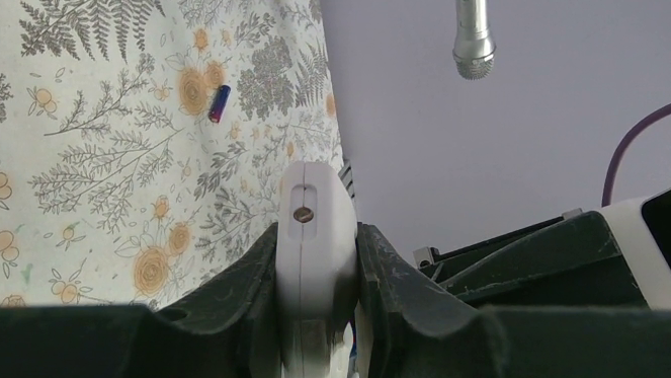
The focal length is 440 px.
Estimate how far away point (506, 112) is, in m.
0.719
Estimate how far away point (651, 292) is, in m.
0.186
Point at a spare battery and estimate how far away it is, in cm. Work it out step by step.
Location: (219, 103)
Edge pixels: (212, 122), (225, 85)
Size in the image = √((225 − 212)² + (122 − 85)²) = 39 px
Actual size ≈ 4.3 cm
Depth = focal length × actual size / size in the image = 440 × 4.3 / 39 = 48.5 cm
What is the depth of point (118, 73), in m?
0.340
